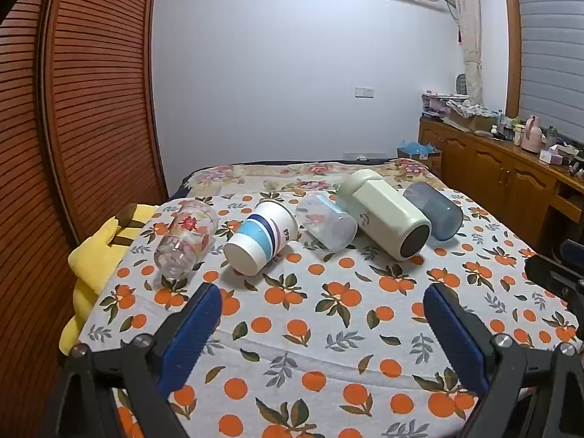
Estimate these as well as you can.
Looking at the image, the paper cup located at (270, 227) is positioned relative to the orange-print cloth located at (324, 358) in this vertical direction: up.
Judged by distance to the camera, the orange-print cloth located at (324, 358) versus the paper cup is closer.
